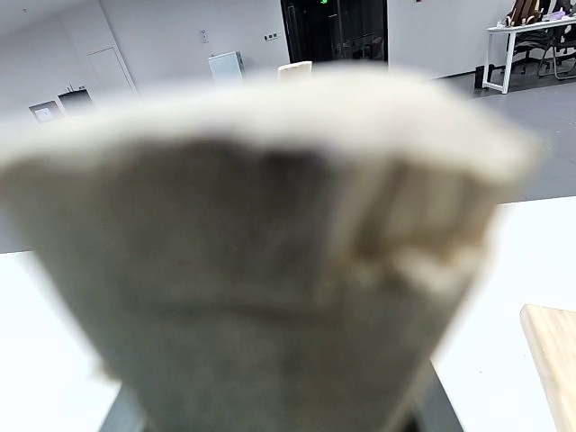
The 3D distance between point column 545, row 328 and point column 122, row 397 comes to 0.289 metres.
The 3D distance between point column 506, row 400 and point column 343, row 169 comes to 0.241 metres.
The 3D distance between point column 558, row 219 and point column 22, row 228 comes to 0.440 metres.
